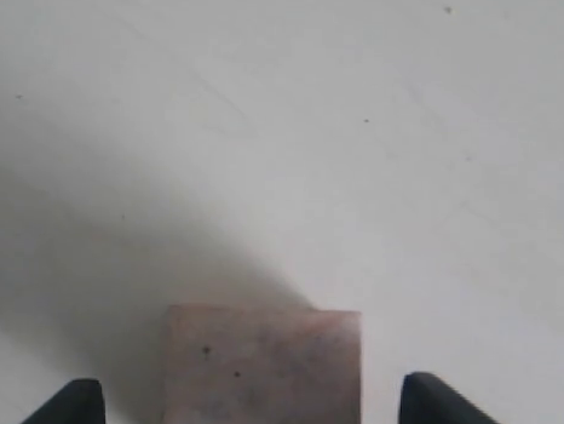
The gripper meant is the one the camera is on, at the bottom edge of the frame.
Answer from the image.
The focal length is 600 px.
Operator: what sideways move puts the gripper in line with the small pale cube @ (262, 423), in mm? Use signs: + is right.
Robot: 2
